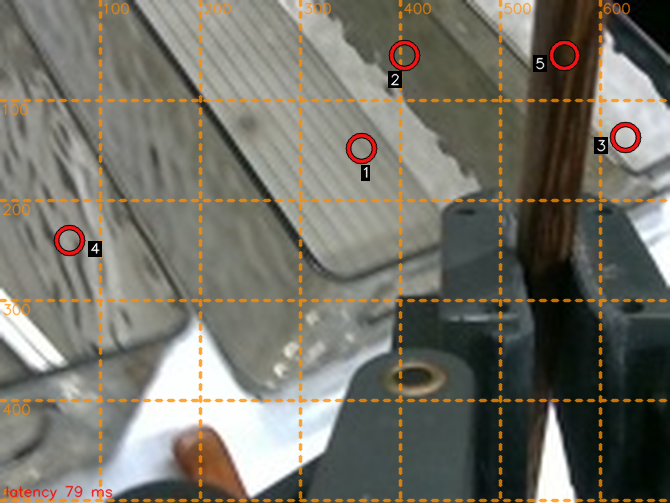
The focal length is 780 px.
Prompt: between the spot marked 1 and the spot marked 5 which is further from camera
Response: the spot marked 1

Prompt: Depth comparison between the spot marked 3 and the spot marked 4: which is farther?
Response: the spot marked 3

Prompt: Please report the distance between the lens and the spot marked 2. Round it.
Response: 40 centimeters

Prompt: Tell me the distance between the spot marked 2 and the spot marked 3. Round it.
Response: 20 centimeters

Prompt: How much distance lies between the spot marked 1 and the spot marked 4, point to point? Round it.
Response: 18 centimeters

